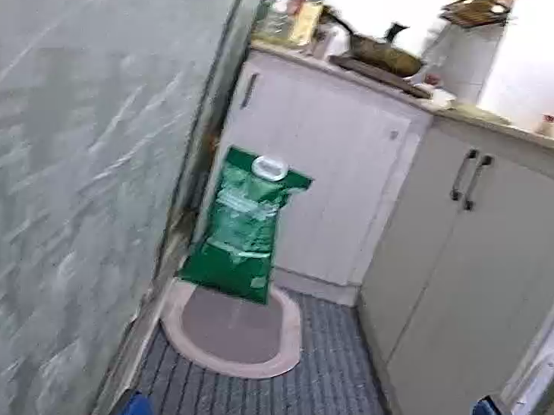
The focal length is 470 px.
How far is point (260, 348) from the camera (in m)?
1.18
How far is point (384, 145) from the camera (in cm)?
138.0
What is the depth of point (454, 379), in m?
0.85
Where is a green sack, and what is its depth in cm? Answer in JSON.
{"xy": [234, 258], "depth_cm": 134.2}
